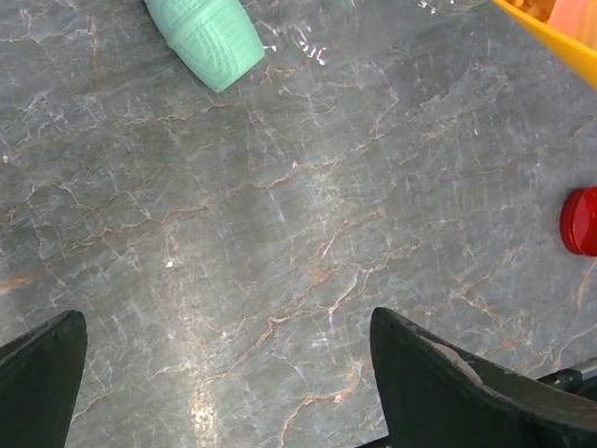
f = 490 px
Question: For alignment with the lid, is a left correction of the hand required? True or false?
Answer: False.

